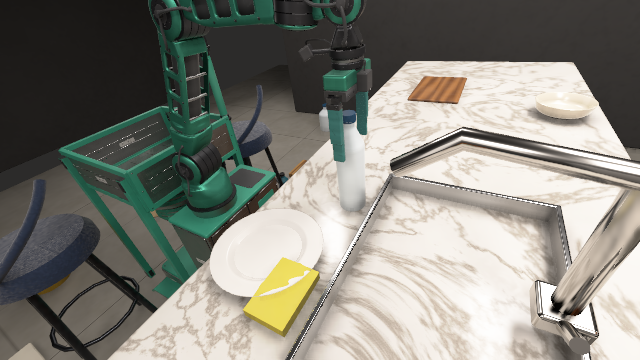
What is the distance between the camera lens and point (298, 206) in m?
0.76

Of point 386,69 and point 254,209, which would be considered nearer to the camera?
point 254,209

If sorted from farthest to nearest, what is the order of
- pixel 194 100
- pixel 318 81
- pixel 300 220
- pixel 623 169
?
pixel 318 81, pixel 194 100, pixel 300 220, pixel 623 169

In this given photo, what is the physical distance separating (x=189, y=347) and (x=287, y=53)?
345.2 centimetres

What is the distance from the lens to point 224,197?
0.98m

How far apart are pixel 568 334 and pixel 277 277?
1.466ft

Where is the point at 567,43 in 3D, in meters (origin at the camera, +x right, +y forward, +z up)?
(1.939, 2.161, 1.069)

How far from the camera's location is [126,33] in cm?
413.0

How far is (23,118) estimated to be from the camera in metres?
3.37

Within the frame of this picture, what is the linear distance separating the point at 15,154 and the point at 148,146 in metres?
3.51

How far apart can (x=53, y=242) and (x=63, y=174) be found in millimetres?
2822

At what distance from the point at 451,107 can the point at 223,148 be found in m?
1.00

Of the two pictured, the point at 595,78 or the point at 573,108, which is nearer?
the point at 573,108

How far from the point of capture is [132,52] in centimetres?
425.0

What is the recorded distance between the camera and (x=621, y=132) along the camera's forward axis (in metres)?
2.30

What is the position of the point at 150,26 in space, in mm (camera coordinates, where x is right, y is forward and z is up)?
(-2702, 4398, 2447)

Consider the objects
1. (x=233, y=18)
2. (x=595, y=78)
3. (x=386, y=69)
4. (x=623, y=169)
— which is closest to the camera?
(x=623, y=169)

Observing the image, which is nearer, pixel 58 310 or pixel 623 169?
pixel 623 169

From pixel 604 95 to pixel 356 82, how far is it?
2.84m

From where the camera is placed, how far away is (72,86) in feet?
12.17

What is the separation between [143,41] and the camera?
4.35 metres

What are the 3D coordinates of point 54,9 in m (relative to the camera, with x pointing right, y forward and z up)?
(-3.284, 3.412, 2.109)

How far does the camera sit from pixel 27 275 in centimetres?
89.5
